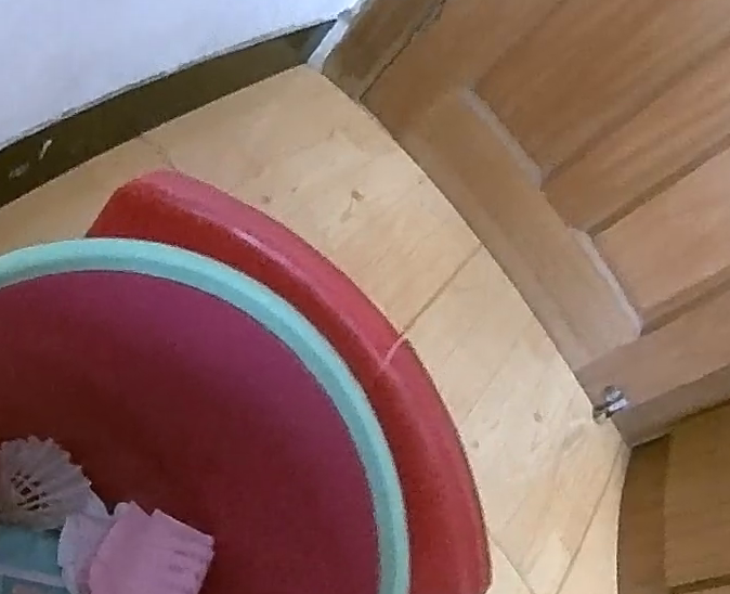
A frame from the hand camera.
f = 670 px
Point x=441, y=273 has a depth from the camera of 120.7 cm.
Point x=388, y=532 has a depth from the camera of 28.3 cm.
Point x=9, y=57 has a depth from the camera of 56.6 cm.
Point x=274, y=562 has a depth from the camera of 33.7 cm.
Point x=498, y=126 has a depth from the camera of 119.6 cm.
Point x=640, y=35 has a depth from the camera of 97.0 cm.
